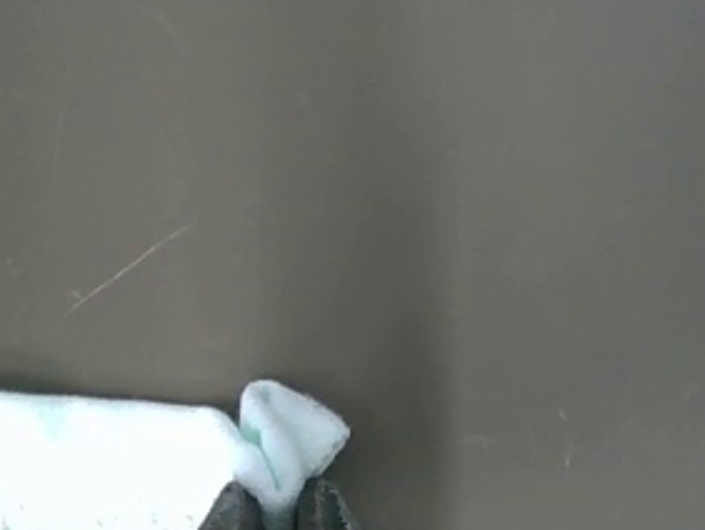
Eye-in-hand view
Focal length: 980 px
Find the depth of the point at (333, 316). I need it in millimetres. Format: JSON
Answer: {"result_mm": 146}
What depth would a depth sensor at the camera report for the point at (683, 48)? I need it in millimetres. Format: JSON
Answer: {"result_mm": 137}
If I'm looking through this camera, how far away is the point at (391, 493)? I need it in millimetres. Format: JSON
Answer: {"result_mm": 148}
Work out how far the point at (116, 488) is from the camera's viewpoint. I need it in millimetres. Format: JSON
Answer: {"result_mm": 148}
